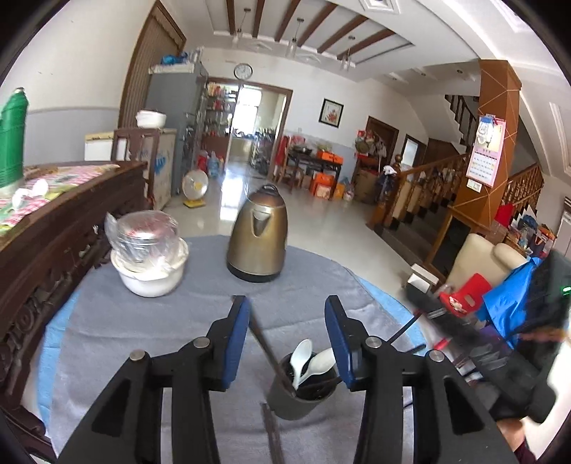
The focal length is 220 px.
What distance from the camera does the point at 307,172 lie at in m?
4.039

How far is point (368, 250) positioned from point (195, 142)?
2.860m

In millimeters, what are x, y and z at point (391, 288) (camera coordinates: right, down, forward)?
(931, 378, 1741)

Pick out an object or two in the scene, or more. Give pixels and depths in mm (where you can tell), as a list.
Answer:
- dark utensil cup [303,396]: 231 mm
- bronze kettle [257,241]: 499 mm
- plastic-wrapped jar [148,260]: 352 mm
- dark wooden sideboard [53,232]

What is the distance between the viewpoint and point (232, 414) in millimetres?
244

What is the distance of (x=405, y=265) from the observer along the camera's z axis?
2.238m

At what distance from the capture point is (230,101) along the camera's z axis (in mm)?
3429

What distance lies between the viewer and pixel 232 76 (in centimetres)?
311.1

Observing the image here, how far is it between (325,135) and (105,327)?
4611mm

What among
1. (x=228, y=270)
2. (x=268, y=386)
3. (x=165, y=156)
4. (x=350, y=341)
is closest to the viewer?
(x=350, y=341)

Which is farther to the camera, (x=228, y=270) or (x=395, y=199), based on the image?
(x=395, y=199)

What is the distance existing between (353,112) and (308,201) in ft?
7.809

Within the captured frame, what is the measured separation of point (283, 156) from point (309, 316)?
3989mm

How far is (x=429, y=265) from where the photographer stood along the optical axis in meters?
1.930

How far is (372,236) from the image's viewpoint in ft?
9.290

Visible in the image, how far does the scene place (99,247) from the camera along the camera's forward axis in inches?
17.84

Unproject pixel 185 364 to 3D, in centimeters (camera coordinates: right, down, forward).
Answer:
(-3.7, 4.4, 6.7)

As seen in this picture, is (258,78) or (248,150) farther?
(248,150)
